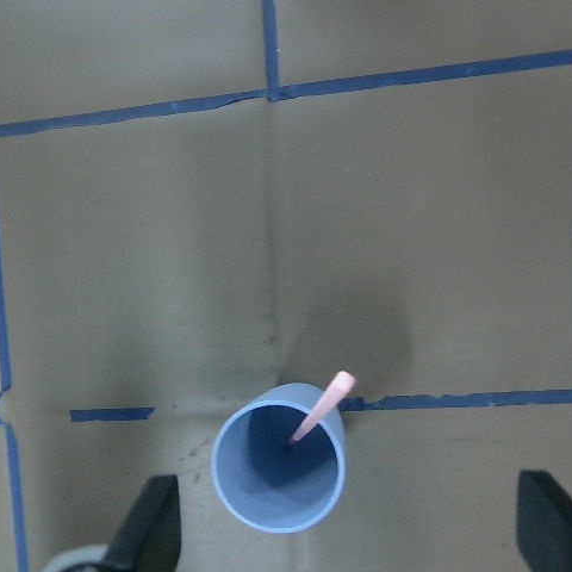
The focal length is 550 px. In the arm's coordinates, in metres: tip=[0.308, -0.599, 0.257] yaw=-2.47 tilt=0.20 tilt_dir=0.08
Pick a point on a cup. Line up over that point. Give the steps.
Cup: at (279, 487)
Spot straight below the gripper: (377, 368)
Offset right in the image ≈ -0.066 m
Offset up in the image ≈ -0.074 m
Image right, in the arm's axes = (cos(yaw), sin(yaw)) = (cos(-2.47), sin(-2.47)) = (-0.783, -0.622)
Image up, in the arm's axes = (-sin(yaw), cos(yaw)) = (0.622, -0.783)
Move = offset right * image right + offset up * image up = -0.066 * (-0.783, -0.622) + (-0.074) * (0.622, -0.783) = (0.006, 0.099) m
Goal = tip + move = (0.308, -0.599) + (0.006, 0.099) = (0.314, -0.500) m
Length of the move = sqrt(0.006^2 + 0.099^2) = 0.099 m
Lined up before moving (within 0.02 m)? 0.099 >= 0.02, so no
